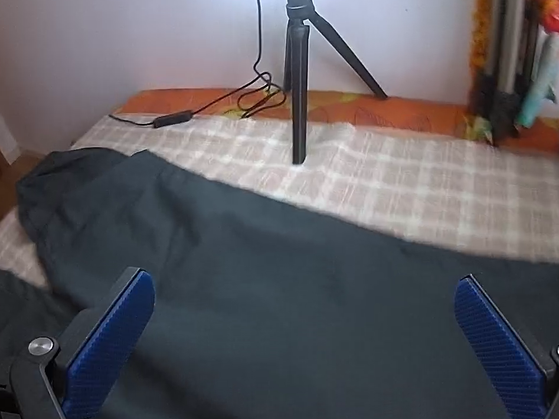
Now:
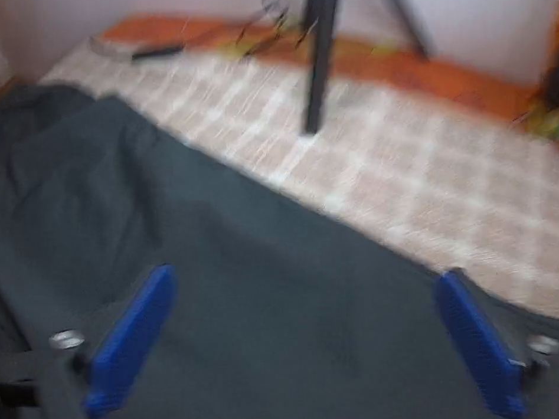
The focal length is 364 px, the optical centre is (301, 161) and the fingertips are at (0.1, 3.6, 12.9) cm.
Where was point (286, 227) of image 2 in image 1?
[289, 220]
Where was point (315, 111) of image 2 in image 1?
[300, 144]
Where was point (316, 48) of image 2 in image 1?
[296, 101]
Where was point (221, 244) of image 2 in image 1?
[245, 237]
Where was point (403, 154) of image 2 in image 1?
[366, 167]
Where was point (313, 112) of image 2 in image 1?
[299, 145]
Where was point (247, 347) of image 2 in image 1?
[271, 300]
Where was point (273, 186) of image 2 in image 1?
[277, 198]
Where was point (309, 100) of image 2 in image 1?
[295, 138]
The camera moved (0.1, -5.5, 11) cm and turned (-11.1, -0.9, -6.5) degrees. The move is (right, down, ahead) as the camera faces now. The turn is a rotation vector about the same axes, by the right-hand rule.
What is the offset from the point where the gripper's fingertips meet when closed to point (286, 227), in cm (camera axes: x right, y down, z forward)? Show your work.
Same point in image 1: (289, 220)
Lens distortion: small
Corrected for the turn = (289, 220) rotated by (11.1, 0.9, 6.5) degrees = (292, 148)
Disparity in y = 148 - 227 = -79 px
Pixels from centre = 148 - 161 = -13 px
Depth = (focal length * move down - pixels from centre * move ahead) / disparity = (364 * (-5.5) - (-13) * 11) / (-79) = (-2002 - (-143)) / (-79) = -1859 / (-79) = 23.5 cm
Right of the camera = (x - centre x) * depth / focal length = (286 - 301) * 23.5 / 364 = -1.0 cm
Down from the camera = (y - centre y) * depth / focal length = (227 - 161) * 23.5 / 364 = 4.3 cm
From the fingertips = (right, down, depth) - fingertips = (-1.0, 4.3, 23.5) - (0.1, 3.6, 12.9) = (-1.1, 0.7, 10.6) cm
Between the fingers? no
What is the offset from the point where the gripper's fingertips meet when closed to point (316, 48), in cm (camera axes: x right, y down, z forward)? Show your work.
Same point in image 1: (296, 101)
Lens distortion: too large to triangulate
Depth ≈ 28.3 cm
Right of the camera ≈ 1.3 cm
Down from the camera ≈ -9.1 cm
From the fingertips = (right, down, depth) - fingertips = (1.3, -9.1, 28.3) - (0.1, 3.6, 12.9) = (1.2, -12.7, 15.4) cm
Between the fingers? no
